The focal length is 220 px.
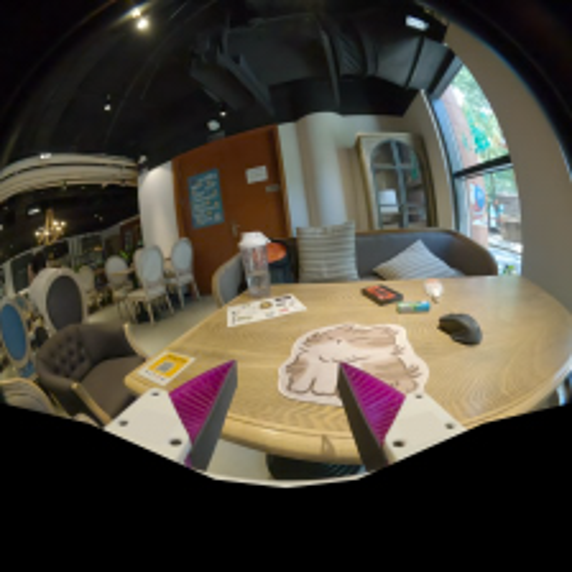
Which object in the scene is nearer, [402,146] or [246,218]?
[402,146]

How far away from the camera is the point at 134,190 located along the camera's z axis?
12.445 ft

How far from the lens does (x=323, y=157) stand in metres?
2.372

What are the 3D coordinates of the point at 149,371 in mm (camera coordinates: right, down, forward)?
(-289, 182, 379)

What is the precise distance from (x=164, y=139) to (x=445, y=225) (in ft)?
13.604

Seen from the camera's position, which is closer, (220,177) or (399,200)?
(399,200)

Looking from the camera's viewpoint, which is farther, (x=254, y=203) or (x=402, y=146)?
(x=254, y=203)

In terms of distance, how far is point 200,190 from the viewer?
10.184 feet

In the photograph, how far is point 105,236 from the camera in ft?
14.952

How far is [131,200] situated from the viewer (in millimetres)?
3899

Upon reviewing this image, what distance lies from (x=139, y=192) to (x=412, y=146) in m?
4.511

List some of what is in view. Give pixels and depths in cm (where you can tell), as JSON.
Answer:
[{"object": "dark grey mouse", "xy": [460, 328], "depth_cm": 32.5}, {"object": "paper sheet", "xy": [264, 310], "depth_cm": 65.0}, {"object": "pinkish animal drawing", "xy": [325, 358], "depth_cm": 37.7}, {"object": "round wooden table", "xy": [486, 358]}, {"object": "yellow book", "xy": [169, 366], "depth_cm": 40.0}]

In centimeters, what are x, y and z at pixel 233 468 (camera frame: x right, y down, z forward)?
(-24.5, 85.3, 74.4)

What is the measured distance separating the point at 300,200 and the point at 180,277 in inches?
83.17

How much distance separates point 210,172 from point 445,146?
3.168 metres

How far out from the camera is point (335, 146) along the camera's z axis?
7.768ft

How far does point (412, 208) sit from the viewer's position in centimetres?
220.7

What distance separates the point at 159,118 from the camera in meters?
2.002
